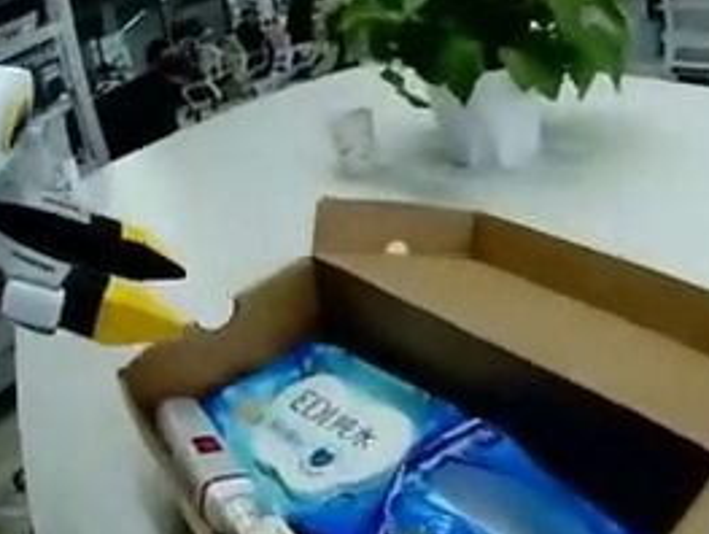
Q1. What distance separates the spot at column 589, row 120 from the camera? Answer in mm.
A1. 825 millimetres

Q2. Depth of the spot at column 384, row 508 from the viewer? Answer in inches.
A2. 9.3 inches

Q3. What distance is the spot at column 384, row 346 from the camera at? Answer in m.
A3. 0.338 metres

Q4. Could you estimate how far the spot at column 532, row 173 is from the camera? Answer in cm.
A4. 66.1 centimetres

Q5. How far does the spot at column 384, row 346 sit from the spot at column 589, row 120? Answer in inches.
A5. 26.0 inches

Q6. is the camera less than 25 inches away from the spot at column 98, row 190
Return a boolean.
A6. false

